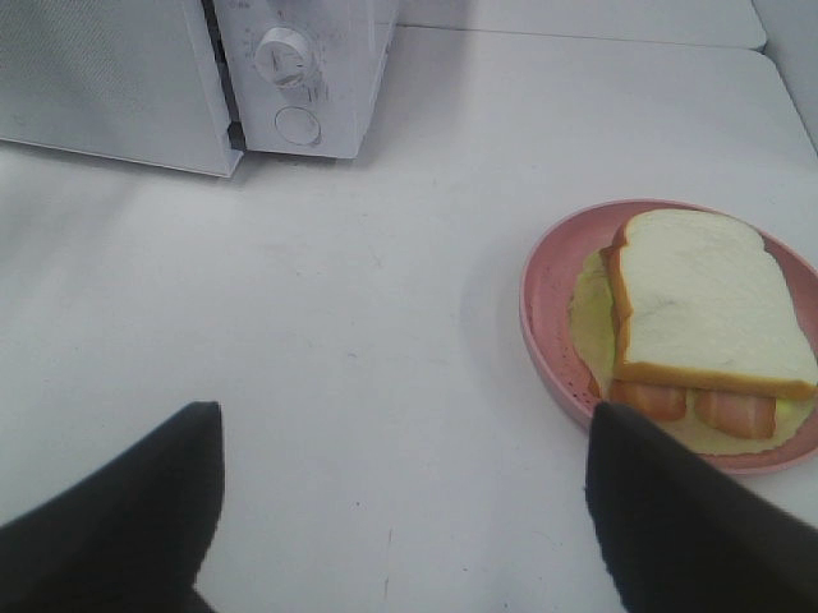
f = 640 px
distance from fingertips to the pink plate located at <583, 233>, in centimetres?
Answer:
The fingertips are 37.4 cm from the pink plate located at <583, 233>.
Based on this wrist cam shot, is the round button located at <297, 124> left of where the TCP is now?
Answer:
Yes.
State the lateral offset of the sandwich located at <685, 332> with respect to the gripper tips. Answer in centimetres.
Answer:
That's 16.6 cm to the right.
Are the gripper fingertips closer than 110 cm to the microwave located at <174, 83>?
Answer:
Yes.
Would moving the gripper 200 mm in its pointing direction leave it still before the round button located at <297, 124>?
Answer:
Yes.
